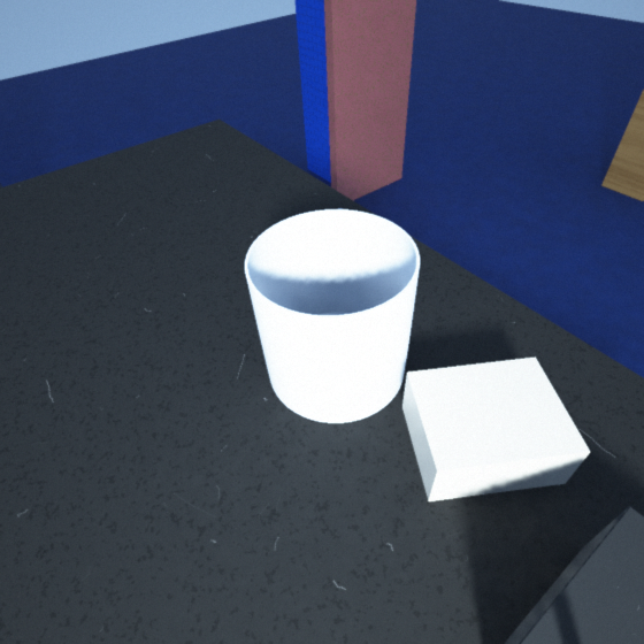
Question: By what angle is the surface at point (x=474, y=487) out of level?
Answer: Roughly 90 deg

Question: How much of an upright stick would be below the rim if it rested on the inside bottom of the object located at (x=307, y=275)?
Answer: Roughly 3.4 inches

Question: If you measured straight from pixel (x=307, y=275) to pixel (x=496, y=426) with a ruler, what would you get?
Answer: Roughly 5.9 inches

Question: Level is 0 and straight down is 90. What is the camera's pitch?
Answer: Roughly 46 deg

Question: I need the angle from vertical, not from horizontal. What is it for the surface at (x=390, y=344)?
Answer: Roughly 0 deg

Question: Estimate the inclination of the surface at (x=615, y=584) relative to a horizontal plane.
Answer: Roughly 0 deg

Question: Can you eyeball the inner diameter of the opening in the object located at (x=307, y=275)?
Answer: Roughly 3.6 inches

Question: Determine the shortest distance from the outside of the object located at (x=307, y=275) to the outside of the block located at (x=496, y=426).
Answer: Roughly 0.3 inches

